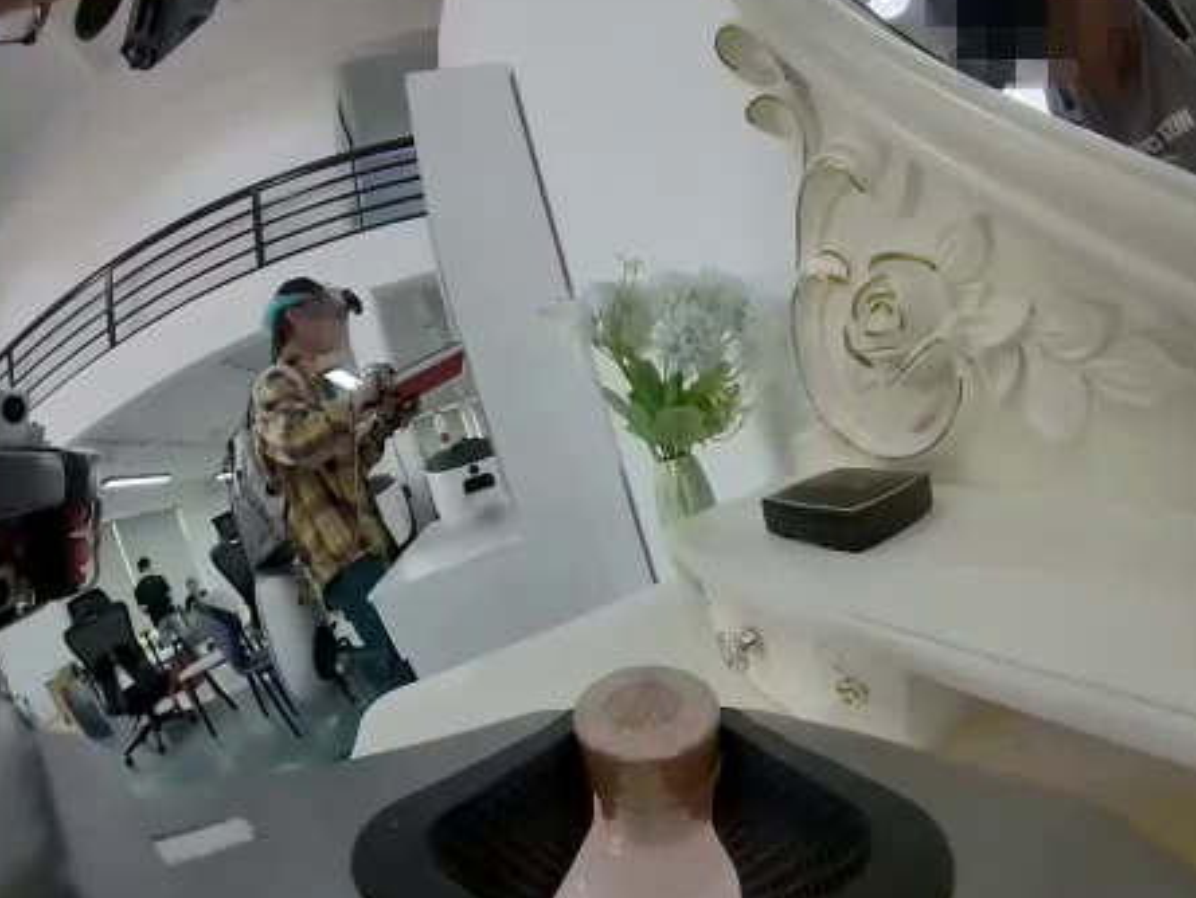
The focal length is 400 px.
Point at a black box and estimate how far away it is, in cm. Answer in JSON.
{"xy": [850, 512], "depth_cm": 16.7}
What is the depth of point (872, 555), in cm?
16.5
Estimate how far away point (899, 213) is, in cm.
15.0
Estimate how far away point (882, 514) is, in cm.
16.7
